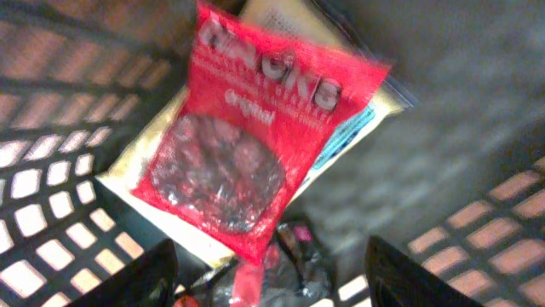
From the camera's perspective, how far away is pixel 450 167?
0.228 metres

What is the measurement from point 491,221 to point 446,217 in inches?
1.21

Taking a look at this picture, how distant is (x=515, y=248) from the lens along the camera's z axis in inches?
6.79

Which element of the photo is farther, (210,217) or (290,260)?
(290,260)

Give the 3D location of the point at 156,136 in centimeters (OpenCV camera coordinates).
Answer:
(-9.1, -1.4, 21.4)

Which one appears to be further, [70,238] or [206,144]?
[70,238]

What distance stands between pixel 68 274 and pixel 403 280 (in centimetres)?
22.5

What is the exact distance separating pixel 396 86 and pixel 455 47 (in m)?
0.049

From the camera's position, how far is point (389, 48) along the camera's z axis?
208 millimetres

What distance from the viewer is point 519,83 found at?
8.16 inches

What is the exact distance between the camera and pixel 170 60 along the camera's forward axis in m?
0.206

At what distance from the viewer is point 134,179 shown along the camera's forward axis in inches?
8.80

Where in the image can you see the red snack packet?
(255, 146)

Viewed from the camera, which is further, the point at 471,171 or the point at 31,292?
the point at 471,171

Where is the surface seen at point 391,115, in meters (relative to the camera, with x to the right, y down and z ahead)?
(0.095, -0.031, 0.221)

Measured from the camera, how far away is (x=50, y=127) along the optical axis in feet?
0.563

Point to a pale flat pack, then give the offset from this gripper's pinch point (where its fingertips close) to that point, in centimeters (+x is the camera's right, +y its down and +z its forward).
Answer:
[136, 176], offset (-11.0, -1.5, 12.7)

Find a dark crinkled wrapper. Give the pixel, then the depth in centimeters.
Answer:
(297, 255), 25.1 centimeters

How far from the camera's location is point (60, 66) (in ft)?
0.462

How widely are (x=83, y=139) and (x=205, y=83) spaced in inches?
4.52
